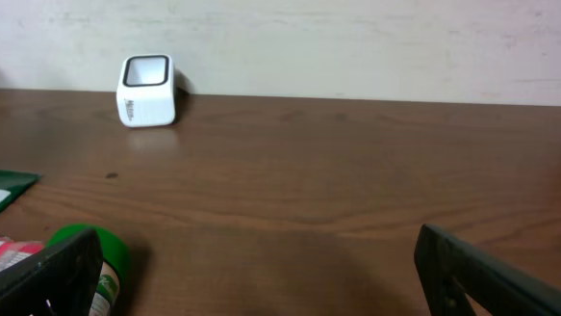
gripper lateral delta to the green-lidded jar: Left by 10.5cm
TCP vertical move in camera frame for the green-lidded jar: Down
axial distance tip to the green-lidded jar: 10.6cm
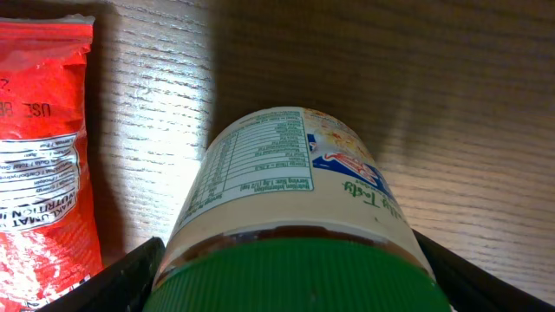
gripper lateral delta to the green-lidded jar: Right by 0.4cm
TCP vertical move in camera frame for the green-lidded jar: Up
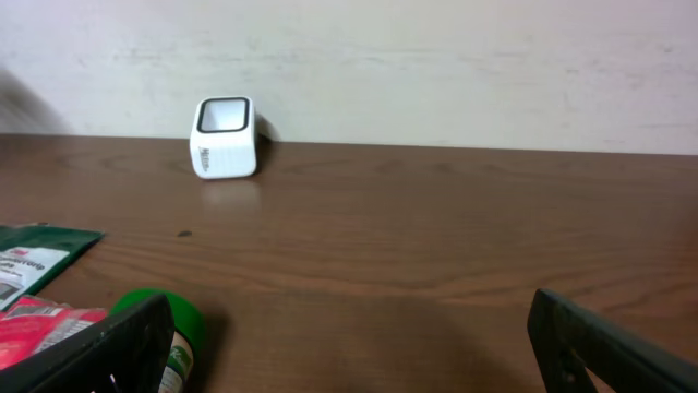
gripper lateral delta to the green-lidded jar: Left by 10.5cm
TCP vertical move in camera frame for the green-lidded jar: Down
